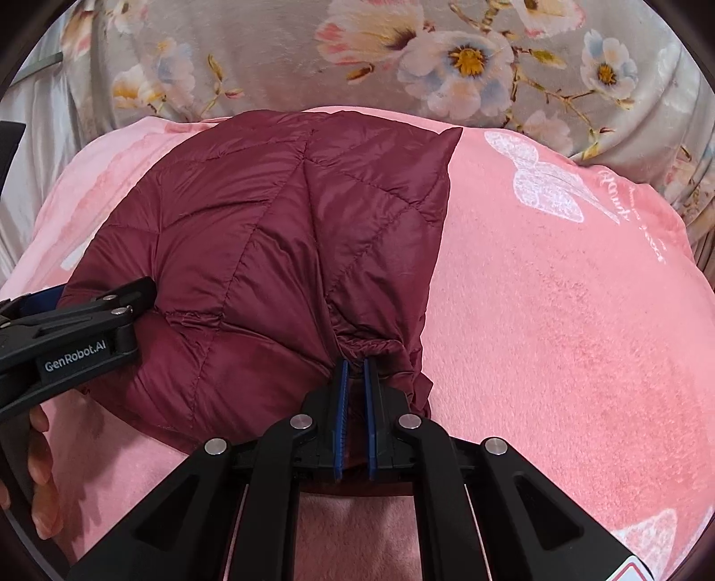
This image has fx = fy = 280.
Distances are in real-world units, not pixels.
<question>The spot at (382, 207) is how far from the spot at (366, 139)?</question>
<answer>approximately 5.8 cm</answer>
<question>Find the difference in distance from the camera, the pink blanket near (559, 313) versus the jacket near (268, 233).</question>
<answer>approximately 4.9 cm</answer>
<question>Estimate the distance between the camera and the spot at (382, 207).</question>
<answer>approximately 11.7 cm</answer>
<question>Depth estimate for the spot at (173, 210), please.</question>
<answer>approximately 13.2 cm</answer>
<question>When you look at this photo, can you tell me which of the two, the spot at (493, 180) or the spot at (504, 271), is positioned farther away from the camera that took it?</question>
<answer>the spot at (493, 180)</answer>
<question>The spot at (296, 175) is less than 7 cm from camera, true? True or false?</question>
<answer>false</answer>
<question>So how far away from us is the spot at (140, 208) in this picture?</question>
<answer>approximately 13.6 cm</answer>
